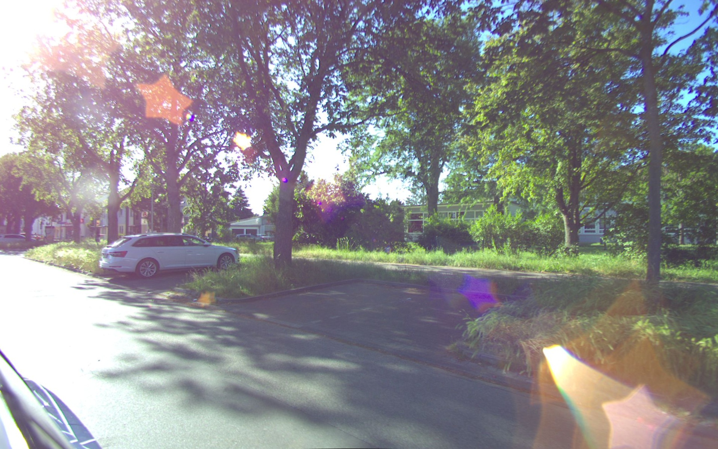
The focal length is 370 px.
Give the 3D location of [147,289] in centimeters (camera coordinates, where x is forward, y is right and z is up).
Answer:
(1068, -588, -184)

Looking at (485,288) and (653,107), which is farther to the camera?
(485,288)

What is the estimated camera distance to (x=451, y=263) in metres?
15.0

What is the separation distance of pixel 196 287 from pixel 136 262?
4012 millimetres

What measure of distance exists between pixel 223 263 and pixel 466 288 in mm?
9587

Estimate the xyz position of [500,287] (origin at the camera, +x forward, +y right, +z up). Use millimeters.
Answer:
(9015, 3557, -1517)

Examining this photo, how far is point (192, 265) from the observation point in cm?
1370

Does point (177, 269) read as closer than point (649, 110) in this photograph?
No

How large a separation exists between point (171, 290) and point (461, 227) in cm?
1346

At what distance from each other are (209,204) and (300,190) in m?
11.3

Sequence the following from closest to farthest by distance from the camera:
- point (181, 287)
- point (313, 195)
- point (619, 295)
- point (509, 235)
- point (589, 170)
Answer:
point (619, 295)
point (181, 287)
point (589, 170)
point (509, 235)
point (313, 195)

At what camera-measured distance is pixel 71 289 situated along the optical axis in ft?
34.9

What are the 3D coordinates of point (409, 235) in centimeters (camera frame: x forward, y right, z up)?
(1948, 293, -61)

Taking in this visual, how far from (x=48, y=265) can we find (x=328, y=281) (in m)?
17.2

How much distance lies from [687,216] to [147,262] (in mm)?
18646

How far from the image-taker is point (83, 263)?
14.9 m

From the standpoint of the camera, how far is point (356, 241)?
20.9m

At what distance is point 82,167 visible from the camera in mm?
20510

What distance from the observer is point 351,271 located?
11356mm

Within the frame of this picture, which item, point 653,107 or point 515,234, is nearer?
point 653,107

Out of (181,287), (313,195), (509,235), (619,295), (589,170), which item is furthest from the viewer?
(313,195)

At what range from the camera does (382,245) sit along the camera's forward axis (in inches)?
786

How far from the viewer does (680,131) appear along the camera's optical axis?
10769 millimetres
